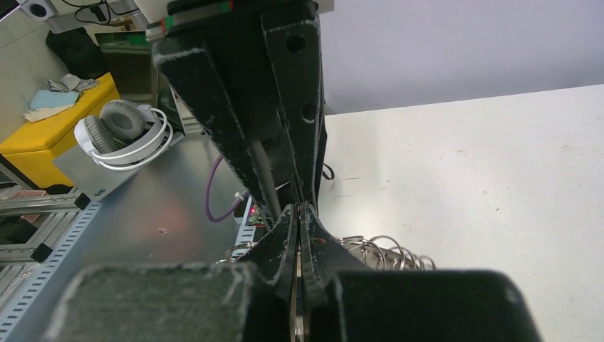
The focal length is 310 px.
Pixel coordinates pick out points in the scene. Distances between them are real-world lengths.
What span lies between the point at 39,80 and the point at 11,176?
0.71 metres

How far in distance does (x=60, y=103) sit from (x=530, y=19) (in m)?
2.71

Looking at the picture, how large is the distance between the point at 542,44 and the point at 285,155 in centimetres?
74.8

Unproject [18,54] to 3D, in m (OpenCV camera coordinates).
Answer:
(-1.966, -0.826, 2.116)

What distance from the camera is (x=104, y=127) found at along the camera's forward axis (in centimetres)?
72.6

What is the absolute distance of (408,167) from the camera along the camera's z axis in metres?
0.54

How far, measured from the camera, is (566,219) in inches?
16.05

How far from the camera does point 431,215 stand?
456 mm

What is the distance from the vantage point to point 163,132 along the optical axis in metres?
0.70

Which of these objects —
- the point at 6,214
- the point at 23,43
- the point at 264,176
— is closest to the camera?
the point at 264,176

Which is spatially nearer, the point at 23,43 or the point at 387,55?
the point at 387,55

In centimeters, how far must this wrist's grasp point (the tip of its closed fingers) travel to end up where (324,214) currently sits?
35.6

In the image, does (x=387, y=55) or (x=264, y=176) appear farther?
(x=387, y=55)

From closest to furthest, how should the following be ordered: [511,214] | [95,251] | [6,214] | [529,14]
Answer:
1. [511,214]
2. [95,251]
3. [529,14]
4. [6,214]

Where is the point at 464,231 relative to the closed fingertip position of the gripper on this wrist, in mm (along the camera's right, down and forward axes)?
(228, 63, 277)

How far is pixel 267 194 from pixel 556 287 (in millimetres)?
388

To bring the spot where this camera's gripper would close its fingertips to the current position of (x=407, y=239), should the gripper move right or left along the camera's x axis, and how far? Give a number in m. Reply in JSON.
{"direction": "right", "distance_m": 0.150}

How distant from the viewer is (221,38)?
0.376ft

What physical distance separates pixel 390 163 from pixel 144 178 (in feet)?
1.71

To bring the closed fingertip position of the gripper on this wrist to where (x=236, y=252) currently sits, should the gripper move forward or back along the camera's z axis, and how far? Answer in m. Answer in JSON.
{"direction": "forward", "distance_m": 0.335}

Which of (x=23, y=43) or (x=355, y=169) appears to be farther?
(x=23, y=43)

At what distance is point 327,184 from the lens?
548 millimetres

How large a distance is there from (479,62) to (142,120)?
31.27 inches

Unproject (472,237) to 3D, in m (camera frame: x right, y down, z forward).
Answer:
(0.232, 0.087, 0.417)

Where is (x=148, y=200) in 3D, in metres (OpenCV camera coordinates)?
(-0.312, 0.054, 0.620)

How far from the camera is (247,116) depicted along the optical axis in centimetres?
13.6

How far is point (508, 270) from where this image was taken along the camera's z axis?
1.237 feet
